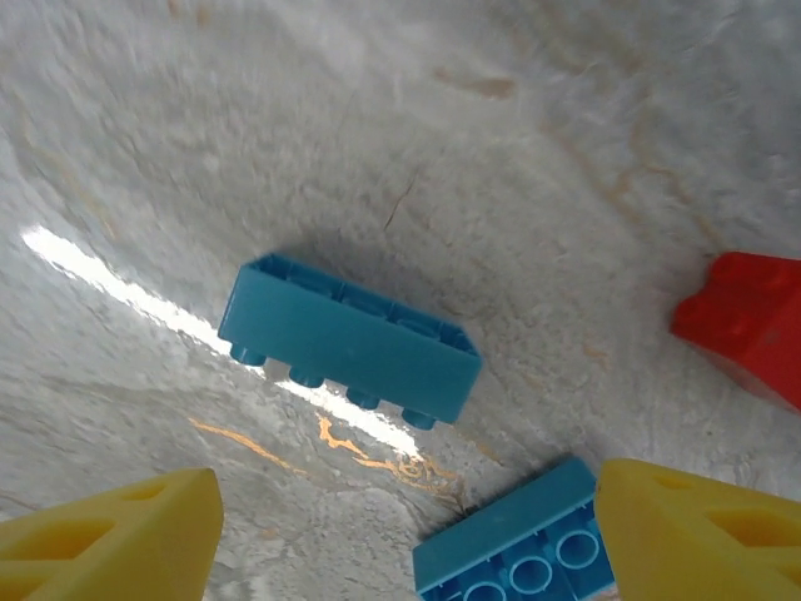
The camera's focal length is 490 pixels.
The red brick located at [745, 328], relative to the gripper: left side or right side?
right
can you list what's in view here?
there are two blue toy bricks, a red toy brick and two yellow gripper fingers, all over a grey marbled surface.
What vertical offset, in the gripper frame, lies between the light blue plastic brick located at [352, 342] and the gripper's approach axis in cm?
up 1.2
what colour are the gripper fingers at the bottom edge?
the gripper fingers are yellow.
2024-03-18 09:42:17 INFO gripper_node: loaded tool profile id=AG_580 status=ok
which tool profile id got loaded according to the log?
the tool profile id that got loaded is AG_580.
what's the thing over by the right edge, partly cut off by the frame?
it's a red toy building brick with studs on it.
